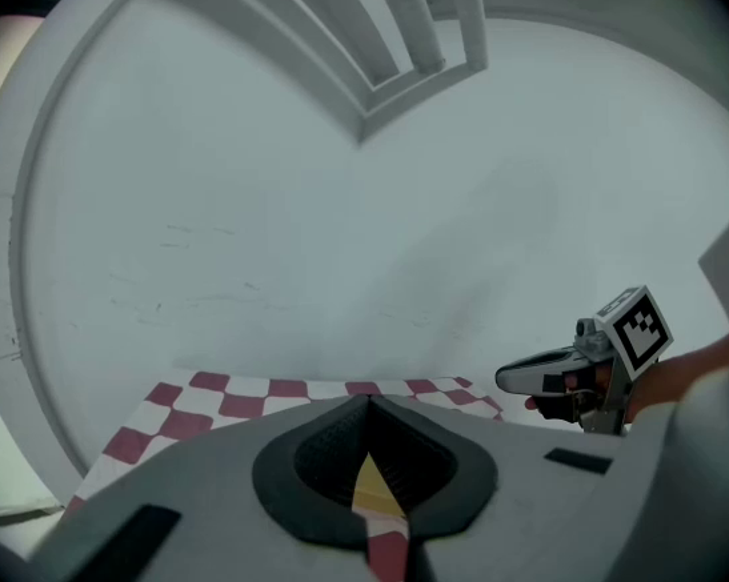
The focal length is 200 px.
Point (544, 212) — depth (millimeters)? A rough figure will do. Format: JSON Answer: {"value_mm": 486}
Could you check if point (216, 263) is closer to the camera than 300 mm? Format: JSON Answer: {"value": false}
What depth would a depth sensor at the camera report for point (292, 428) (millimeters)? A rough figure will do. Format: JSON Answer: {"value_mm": 64}
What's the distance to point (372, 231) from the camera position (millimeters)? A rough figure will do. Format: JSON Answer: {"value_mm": 774}
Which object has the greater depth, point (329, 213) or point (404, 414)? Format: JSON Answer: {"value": "point (329, 213)"}
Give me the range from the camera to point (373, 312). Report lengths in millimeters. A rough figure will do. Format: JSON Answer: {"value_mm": 781}
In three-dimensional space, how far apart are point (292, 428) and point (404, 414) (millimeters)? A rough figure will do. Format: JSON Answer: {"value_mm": 47}
